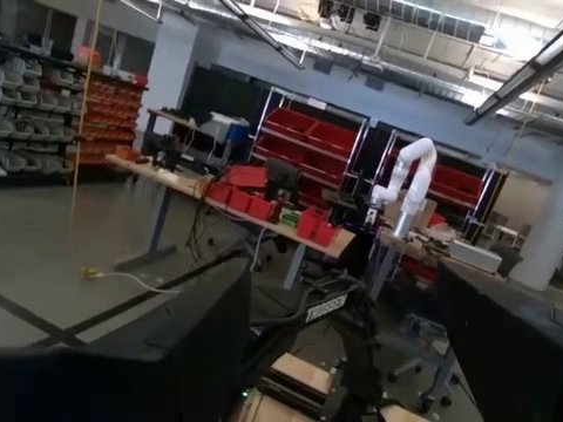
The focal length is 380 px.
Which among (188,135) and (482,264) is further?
(188,135)

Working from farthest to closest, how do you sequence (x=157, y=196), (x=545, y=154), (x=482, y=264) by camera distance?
1. (x=545, y=154)
2. (x=157, y=196)
3. (x=482, y=264)

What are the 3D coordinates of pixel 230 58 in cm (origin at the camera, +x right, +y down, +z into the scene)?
(-66.3, -202.7, 511.7)

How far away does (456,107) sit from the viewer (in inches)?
185.25

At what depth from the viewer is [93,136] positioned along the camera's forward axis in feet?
14.291

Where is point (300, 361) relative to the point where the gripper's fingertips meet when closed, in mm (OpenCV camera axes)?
(31, 372, 875)

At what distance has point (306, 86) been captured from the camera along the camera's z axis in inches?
196.78

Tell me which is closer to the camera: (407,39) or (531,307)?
(531,307)

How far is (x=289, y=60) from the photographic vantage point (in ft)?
16.408

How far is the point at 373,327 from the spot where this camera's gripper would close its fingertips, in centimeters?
50.2

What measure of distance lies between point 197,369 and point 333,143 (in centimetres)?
453.3

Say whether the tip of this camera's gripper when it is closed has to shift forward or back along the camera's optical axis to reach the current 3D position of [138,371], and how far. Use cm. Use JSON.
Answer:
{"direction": "back", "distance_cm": 5.6}

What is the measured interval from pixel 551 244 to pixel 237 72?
188.05 inches

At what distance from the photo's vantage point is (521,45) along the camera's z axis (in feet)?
10.254

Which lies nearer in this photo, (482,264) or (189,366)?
(189,366)

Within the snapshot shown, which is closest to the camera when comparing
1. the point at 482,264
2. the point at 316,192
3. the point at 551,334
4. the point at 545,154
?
the point at 551,334

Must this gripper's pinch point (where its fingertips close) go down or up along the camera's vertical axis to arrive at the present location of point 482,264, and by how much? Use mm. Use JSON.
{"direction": "down", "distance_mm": 295}

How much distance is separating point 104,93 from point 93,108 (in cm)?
22.8

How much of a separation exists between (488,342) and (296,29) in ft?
16.612

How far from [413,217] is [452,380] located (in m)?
1.501

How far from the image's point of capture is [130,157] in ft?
9.444

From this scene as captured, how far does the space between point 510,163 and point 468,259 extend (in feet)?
10.809

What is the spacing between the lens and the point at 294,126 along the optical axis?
181.22 inches

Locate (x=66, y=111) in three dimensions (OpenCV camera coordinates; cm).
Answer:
(-211.1, -97.8, 394.9)

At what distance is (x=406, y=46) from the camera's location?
417.8 cm

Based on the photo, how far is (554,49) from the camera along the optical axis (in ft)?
7.776

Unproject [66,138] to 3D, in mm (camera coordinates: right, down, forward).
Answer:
(-2142, -722, 4005)
